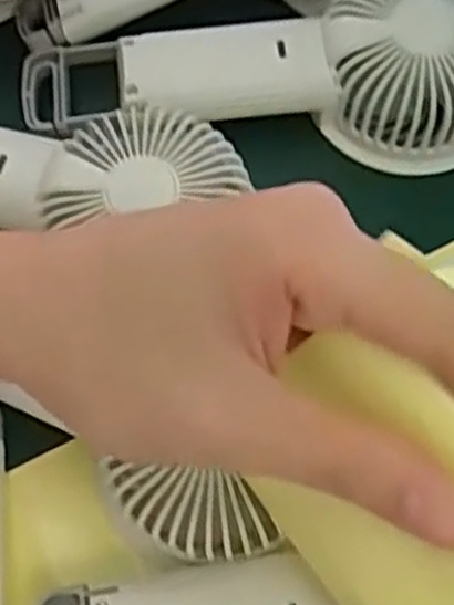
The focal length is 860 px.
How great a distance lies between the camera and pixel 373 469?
0.632ft

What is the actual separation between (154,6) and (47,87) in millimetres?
58

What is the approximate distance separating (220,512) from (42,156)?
0.151 m

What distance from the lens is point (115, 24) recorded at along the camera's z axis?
0.364 metres

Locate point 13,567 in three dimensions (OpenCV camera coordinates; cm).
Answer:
(-7.8, 9.7, 31.6)

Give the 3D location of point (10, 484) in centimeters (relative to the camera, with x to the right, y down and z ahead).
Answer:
(-8.1, 6.8, 32.3)

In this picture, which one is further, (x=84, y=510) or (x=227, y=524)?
(x=84, y=510)

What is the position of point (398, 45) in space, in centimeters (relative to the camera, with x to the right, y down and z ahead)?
(6.7, -10.1, 33.7)

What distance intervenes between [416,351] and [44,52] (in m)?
0.242

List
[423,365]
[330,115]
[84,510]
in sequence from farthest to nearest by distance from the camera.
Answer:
[330,115], [84,510], [423,365]

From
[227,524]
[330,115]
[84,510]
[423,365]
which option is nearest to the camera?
[423,365]

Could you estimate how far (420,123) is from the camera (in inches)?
13.44

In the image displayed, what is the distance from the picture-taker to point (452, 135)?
13.79 inches

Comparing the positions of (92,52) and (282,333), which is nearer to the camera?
(282,333)

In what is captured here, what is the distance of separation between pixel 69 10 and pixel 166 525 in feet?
0.697

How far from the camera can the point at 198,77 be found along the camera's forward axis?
0.350 m

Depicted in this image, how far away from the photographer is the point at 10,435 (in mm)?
317

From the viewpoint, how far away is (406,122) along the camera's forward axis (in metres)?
0.341

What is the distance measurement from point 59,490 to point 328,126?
0.597 ft

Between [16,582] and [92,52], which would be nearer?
[16,582]

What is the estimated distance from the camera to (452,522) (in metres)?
0.186

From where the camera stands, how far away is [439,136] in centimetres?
34.9

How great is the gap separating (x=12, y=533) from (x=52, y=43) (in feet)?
0.657
